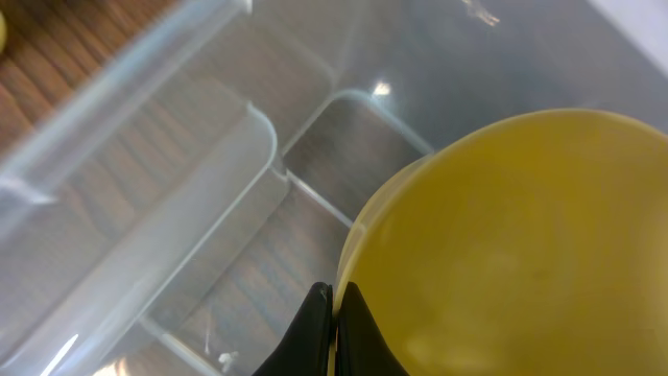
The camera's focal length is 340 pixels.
### What's farther from the viewpoint: the point at <602, 89> or the point at <282, 237>?
1. the point at <282, 237>
2. the point at <602, 89>
2. the point at <602, 89>

### How far is the point at <34, 51> from me, looking through this camera?
1. 404 millimetres
2. 184 millimetres
3. 273 millimetres
2. 184 millimetres

### How far is the point at <306, 128> from where the picture was taken?
1. 202 millimetres
2. 331 millimetres
1. 202 millimetres

### Find the distance between the point at <286, 162> and the camera.
1. 197 millimetres
2. 365 millimetres
1. 197 millimetres

### Is the point at <302, 230> less than 90 millimetres from the camera?
1. Yes
2. No
2. No

